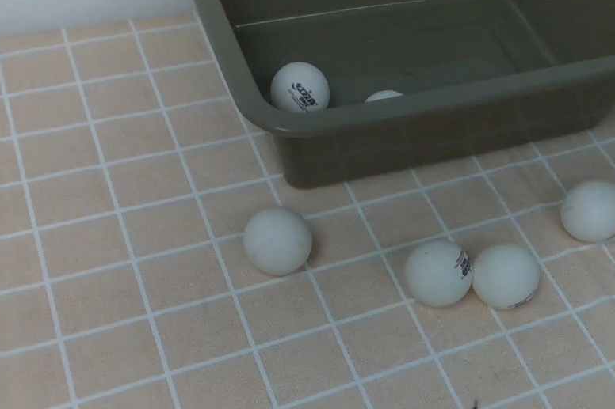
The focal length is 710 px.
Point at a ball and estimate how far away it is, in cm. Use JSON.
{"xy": [277, 233], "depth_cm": 40.3}
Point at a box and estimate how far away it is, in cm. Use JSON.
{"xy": [545, 37], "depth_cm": 57.6}
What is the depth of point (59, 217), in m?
0.434
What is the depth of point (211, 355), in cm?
39.6
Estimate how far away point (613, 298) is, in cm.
45.2
